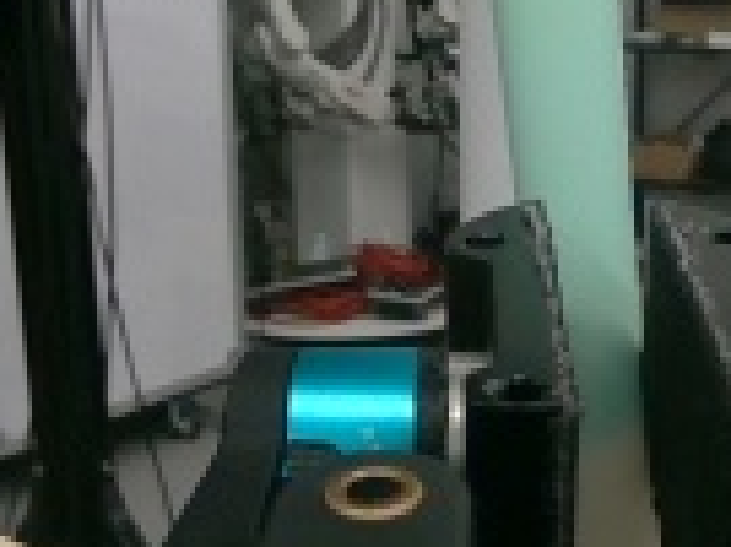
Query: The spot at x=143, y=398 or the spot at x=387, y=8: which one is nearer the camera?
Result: That's the spot at x=143, y=398.
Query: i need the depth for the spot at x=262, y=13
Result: That's 3.15 metres.
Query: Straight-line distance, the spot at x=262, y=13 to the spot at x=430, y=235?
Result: Roughly 0.84 metres.
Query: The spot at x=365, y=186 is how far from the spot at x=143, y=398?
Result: Approximately 0.96 metres.
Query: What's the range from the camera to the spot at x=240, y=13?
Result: Depth: 3.18 metres.
